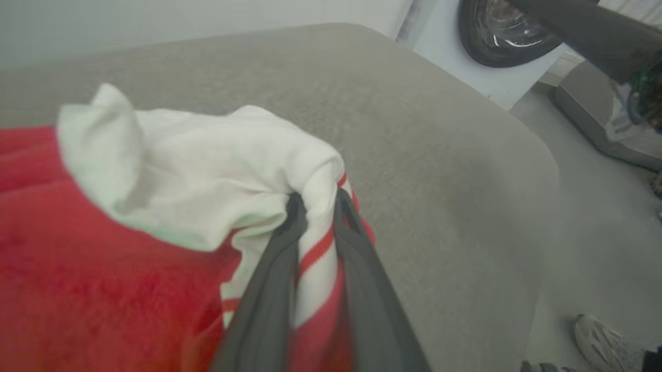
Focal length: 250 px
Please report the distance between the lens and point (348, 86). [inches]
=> 12
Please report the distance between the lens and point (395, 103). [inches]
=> 13
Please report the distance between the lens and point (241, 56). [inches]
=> 12
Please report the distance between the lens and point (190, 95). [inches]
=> 9
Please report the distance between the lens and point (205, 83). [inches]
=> 10
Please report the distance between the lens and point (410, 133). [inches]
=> 11
